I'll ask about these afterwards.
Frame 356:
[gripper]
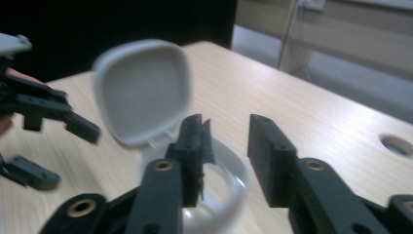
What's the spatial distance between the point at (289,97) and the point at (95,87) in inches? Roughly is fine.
16 in.

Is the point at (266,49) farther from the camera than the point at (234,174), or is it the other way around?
The point at (266,49).

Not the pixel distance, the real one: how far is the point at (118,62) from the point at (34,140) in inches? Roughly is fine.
11 in.

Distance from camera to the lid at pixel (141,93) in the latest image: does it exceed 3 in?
Yes.

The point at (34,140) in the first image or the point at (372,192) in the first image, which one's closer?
The point at (372,192) in the first image.

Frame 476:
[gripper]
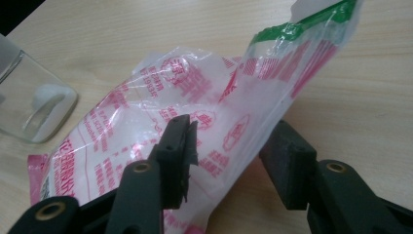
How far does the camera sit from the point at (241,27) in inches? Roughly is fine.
8 in.

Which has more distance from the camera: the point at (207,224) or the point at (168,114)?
The point at (168,114).

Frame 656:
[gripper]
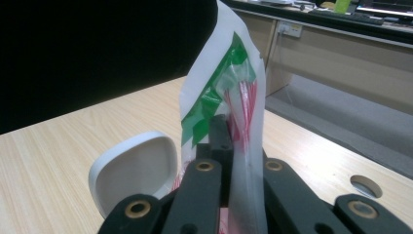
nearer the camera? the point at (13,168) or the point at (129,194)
The point at (129,194).

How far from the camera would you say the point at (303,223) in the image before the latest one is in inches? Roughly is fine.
4 in.

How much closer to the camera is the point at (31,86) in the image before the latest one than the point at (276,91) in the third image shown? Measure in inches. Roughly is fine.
81 in.

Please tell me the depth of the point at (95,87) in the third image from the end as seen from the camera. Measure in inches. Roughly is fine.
5 in.

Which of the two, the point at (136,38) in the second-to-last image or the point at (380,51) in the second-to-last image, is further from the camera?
The point at (136,38) in the second-to-last image.

